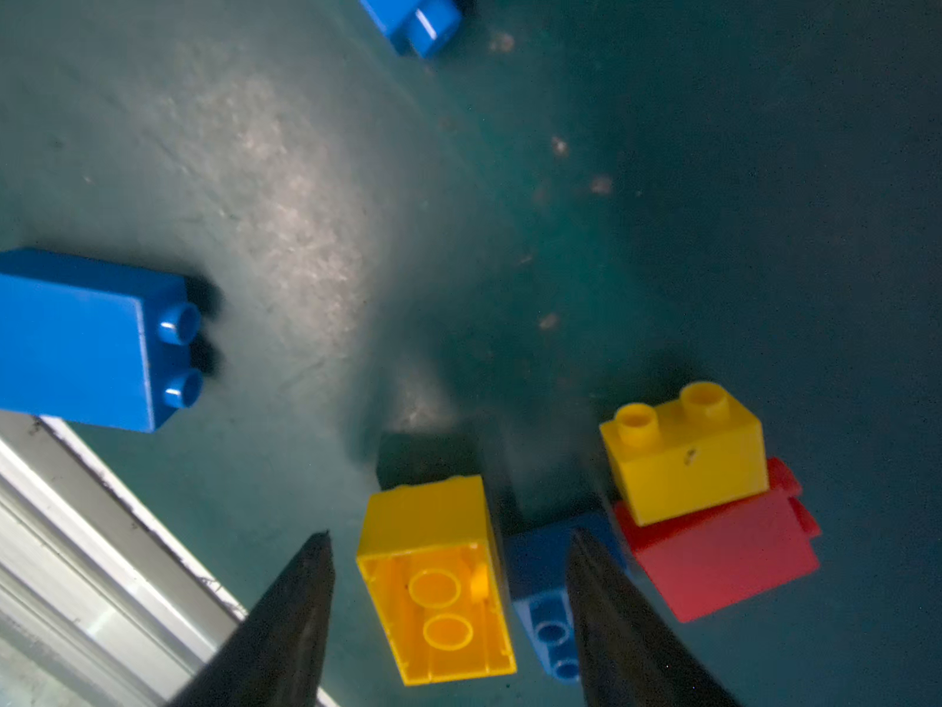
Input: From the camera's view, which of the two is not the rightmost: the red lego located at x=715, y=555 or the yellow brick located at x=428, y=548?
Output: the yellow brick
Input: Would a hand coming straight in from the left edge of the frame pass the yellow brick located at x=428, y=548's horizontal position before reaching the blue brick located at x=79, y=330's?
Output: no
Input: In a 180-degree rotated copy of this photo, is the gripper to the right of the blue brick located at x=79, y=330?
Output: no
Input: When a scanner sweeps this picture from top to bottom, does it reach the red lego located at x=715, y=555 earlier than the blue brick located at x=79, y=330?
Output: no
